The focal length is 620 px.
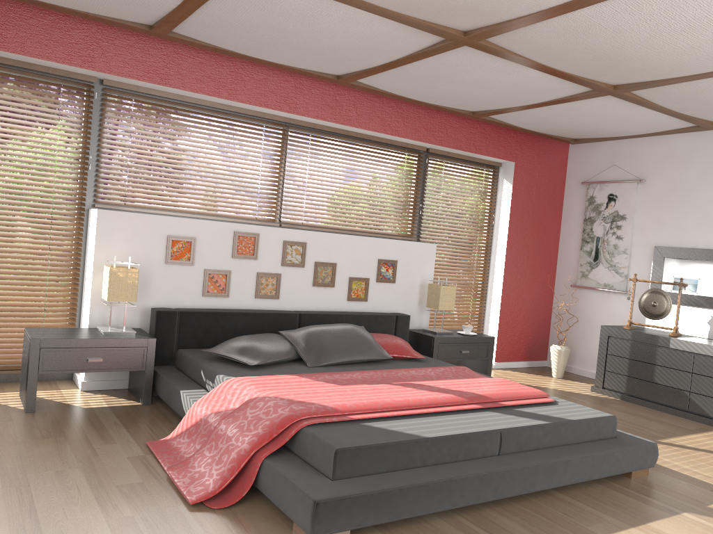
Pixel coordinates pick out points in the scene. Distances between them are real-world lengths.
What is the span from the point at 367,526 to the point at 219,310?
2.27 m

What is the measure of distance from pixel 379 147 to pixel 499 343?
2359 mm

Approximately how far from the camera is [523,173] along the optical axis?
6295mm

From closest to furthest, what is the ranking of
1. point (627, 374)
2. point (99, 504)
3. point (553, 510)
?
point (99, 504)
point (553, 510)
point (627, 374)

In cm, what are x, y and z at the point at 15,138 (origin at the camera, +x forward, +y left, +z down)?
(398, 220, -83)

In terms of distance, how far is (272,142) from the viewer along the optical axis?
503 centimetres

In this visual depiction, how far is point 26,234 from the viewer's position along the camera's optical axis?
4.08 meters

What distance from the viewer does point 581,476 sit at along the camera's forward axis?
305cm

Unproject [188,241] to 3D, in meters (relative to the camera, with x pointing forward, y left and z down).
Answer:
(4.37, 1.19, -0.18)

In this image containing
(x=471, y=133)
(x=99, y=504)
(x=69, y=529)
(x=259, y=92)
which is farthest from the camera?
(x=471, y=133)

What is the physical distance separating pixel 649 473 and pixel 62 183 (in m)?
4.11

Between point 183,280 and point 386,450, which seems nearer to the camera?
point 386,450

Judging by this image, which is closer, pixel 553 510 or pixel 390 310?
pixel 553 510

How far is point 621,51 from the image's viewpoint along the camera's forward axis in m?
3.41

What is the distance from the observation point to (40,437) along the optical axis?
314 cm

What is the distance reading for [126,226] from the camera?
4.14 metres

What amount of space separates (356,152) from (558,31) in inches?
94.3

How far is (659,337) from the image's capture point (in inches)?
201

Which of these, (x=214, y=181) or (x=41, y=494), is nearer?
(x=41, y=494)

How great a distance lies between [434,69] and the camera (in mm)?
4170

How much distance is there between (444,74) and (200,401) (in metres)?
2.66

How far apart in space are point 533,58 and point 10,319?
3.75 m

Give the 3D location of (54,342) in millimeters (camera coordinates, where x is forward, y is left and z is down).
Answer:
(3552, 1736, 435)
